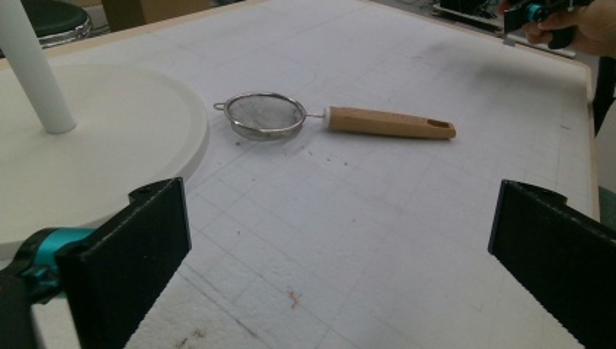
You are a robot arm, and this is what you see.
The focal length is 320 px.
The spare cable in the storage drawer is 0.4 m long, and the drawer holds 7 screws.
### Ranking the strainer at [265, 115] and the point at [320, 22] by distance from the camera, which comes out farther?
the point at [320, 22]

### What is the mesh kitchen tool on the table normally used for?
It is normally used for straining liquids or sifting dry ingredients.

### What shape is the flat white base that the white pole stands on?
The base is round, like a flat disc.

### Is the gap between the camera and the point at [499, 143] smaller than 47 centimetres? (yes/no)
yes

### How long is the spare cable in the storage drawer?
The spare cable is 0.4 m long.

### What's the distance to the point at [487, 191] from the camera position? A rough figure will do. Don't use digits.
twenty-six centimetres

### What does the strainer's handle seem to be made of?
Light brown wood

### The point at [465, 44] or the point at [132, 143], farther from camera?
the point at [465, 44]

